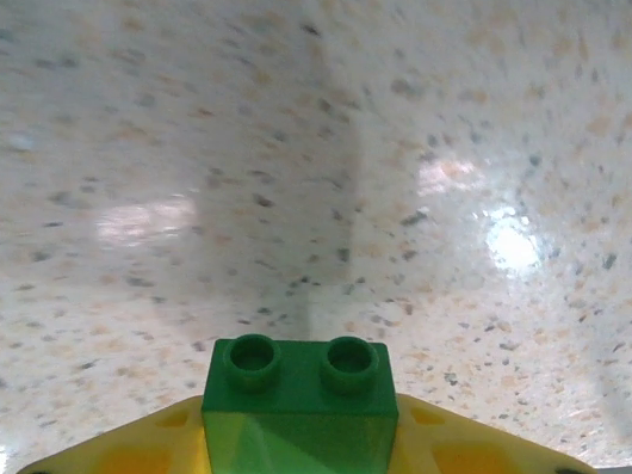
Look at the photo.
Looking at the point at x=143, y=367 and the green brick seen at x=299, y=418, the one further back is the point at x=143, y=367.
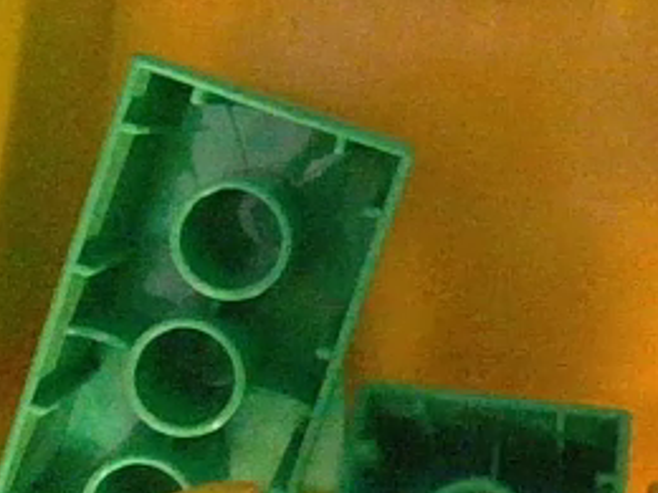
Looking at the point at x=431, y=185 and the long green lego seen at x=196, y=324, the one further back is the point at x=431, y=185.
